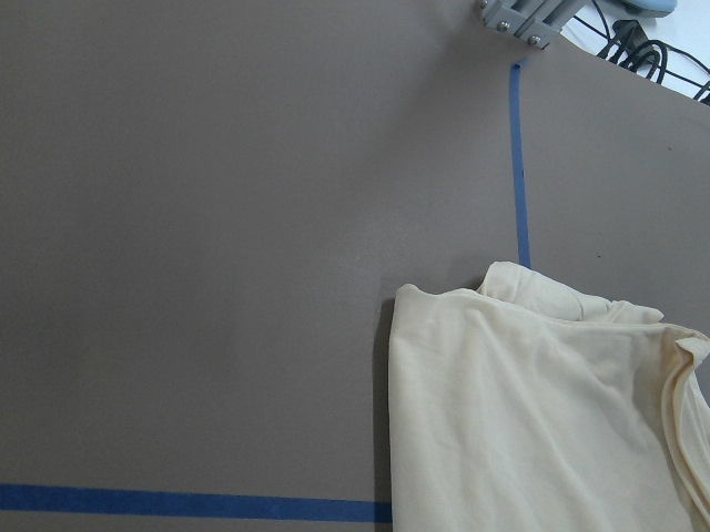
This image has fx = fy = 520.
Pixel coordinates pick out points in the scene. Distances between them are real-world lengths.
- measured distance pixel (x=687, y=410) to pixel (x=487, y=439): 17.5 centimetres
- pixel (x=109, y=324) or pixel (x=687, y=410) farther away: pixel (x=687, y=410)
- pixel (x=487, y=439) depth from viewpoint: 30.2 centimetres
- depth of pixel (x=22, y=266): 23.6 centimetres
